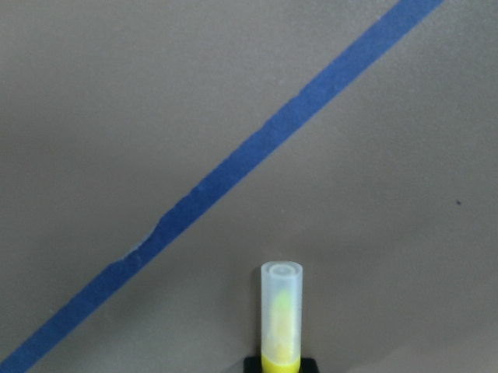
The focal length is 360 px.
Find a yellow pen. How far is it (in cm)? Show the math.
Location: (279, 315)
Edge pixels: (261, 317), (301, 317)
Apparent size = 301 - 261 = 40 px
Real size ~ 1.6 cm
Distance from the camera = focal length * real size / apparent size = 360 * 1.6 / 40 = 14.4 cm
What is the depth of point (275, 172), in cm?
13.7
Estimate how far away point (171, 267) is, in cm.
14.6
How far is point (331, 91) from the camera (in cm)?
13.0
